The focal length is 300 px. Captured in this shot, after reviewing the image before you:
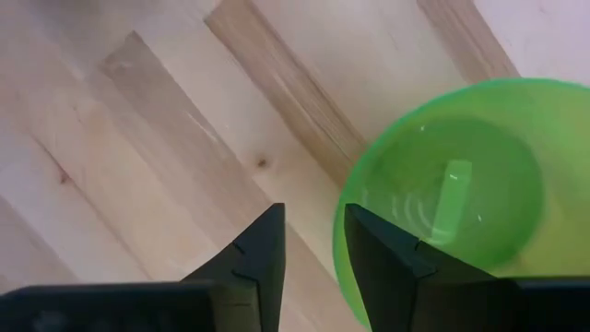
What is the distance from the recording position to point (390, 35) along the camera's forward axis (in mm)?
138

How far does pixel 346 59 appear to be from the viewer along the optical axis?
14.2cm

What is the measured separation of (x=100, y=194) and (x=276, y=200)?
0.10 m

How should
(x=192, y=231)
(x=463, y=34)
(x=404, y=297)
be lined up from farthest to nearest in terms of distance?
(x=192, y=231)
(x=463, y=34)
(x=404, y=297)

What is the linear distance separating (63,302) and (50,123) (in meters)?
0.18

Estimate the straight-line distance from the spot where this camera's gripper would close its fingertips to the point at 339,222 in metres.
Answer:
0.05

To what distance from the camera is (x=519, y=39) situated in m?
0.13

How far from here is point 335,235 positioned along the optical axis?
162mm

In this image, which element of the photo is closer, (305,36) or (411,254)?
(411,254)

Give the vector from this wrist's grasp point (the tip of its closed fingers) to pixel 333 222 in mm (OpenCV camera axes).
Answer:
(10, 12, 51)

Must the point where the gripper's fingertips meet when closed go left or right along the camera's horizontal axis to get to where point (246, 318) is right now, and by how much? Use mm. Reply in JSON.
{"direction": "left", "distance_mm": 18}

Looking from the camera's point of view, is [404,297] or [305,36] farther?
[305,36]

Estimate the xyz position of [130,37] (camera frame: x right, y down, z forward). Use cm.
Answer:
(-8.3, -6.5, 15.1)

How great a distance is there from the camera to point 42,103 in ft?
0.54

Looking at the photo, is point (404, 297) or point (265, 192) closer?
point (404, 297)

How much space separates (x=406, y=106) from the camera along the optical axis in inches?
5.65

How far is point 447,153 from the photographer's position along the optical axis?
0.475ft

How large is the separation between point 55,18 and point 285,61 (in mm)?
122

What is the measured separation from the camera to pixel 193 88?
6.04 inches

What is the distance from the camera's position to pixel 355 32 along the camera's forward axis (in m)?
0.14

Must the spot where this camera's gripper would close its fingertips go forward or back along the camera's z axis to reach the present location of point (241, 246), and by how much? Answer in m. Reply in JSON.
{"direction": "back", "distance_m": 0.038}

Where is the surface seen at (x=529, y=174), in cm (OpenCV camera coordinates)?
(11.3, 0.4, 14.2)

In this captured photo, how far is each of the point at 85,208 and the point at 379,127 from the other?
173 millimetres

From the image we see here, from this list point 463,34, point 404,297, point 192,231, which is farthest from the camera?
point 192,231

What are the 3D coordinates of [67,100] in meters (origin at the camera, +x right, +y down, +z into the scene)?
(-0.124, -0.036, 0.162)

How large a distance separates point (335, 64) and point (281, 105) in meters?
0.03

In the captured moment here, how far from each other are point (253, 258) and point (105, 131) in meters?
0.14
